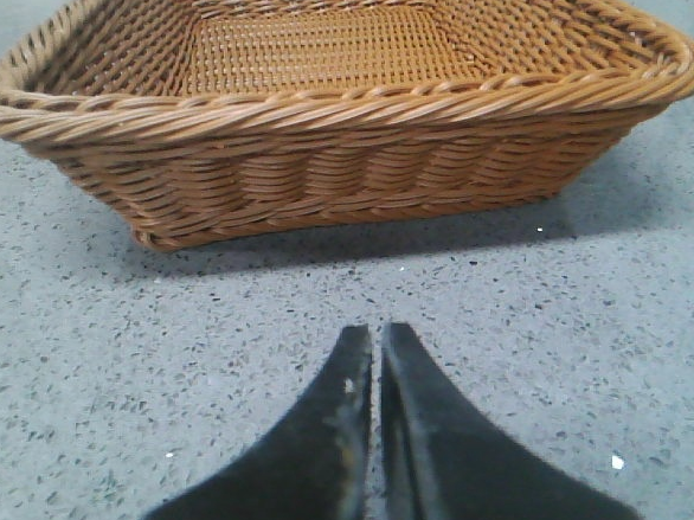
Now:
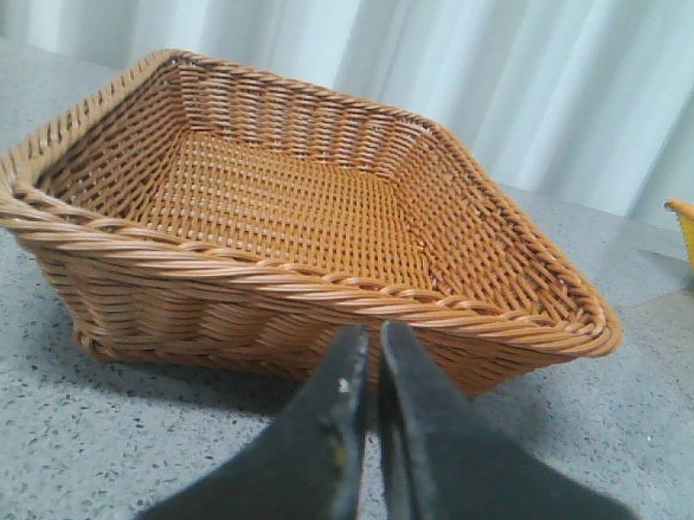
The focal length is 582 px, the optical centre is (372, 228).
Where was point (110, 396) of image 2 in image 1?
[182, 280]
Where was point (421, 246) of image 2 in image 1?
[470, 60]
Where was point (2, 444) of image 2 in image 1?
[92, 345]
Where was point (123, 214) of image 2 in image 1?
hidden
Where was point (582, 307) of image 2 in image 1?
[661, 51]
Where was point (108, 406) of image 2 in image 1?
[182, 290]
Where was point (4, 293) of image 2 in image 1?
[60, 217]
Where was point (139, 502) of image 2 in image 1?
[230, 364]
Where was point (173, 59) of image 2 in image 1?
out of view
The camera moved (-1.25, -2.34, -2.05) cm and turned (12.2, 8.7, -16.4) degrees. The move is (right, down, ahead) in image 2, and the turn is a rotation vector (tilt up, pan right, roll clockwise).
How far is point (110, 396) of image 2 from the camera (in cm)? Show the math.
Match in image 1: (182, 280)
Lens distortion: small
With the camera's turn undone = (182, 280) rotated by (-12.2, -8.7, 16.4) degrees = (44, 339)
Disparity in x = 44 - 110 = -66 px
Pixels from centre = 44 - 372 = -328 px
Depth = (focal length · move right - pixels from centre · move ahead) / disparity = (582 · (-1.25) - (-328) · (-2.05)) / (-66) = (-727.5 - 672.4) / (-66) = -1399.9 / (-66) = 21.2 cm
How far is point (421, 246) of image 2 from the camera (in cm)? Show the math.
Match in image 1: (470, 60)
Lens distortion: small
With the camera's turn undone = (470, 60) rotated by (-12.2, -8.7, 16.4) degrees = (404, 209)
Disparity in y = 209 - 246 = -37 px
Pixels from centre = 209 - 228 = -19 px
Depth = (focal length · move down - pixels from centre · move ahead) / disparity = (582 · (-2.34) - (-19) · (-2.05)) / (-37) = (-1361.88 - 38.95) / (-37) = -1400.83 / (-37) = 37.9 cm
